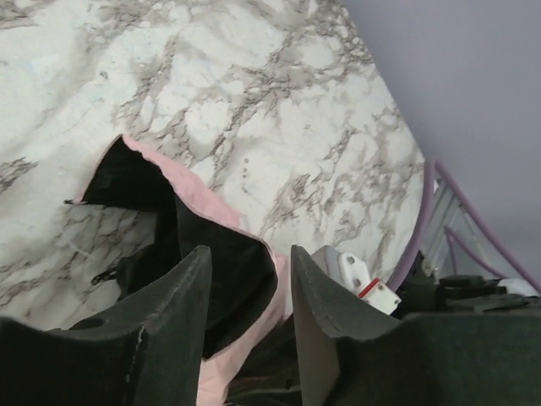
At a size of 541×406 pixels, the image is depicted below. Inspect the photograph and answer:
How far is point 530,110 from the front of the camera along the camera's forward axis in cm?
58.7

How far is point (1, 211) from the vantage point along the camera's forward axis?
263 millimetres

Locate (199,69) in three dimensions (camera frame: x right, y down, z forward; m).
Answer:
(-0.079, -0.146, 0.403)

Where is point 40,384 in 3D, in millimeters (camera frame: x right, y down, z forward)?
(-26, 20, 40)

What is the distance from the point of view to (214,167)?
1.277 ft

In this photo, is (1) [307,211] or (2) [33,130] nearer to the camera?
(2) [33,130]

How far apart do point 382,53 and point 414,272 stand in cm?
38.9

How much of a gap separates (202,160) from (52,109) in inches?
5.52

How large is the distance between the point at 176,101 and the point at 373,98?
0.375 metres

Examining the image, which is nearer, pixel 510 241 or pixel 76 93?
pixel 76 93

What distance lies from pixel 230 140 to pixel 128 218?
5.75 inches

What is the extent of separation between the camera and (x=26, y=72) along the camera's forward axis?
0.292 m

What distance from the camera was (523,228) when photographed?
0.706 meters

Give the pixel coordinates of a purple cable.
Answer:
[421,216]

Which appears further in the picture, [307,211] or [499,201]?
[499,201]

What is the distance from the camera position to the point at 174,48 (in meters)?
0.388

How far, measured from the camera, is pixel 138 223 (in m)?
0.326

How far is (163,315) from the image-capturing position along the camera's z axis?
0.079 metres
